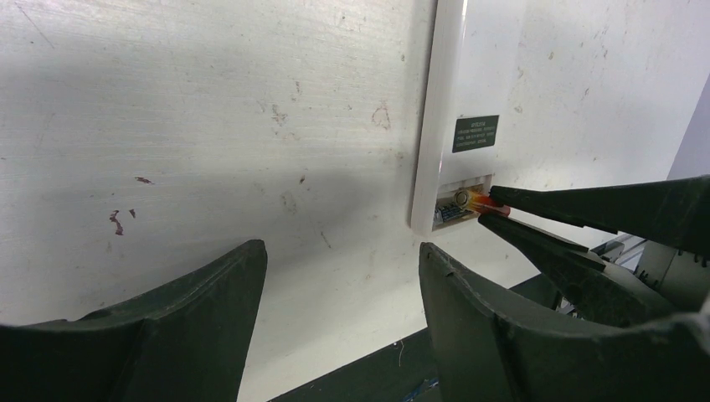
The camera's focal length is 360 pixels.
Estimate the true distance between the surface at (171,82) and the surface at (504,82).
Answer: 15.9 centimetres
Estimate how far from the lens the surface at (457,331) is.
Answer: 9.1 centimetres
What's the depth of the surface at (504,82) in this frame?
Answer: 19.0 centimetres
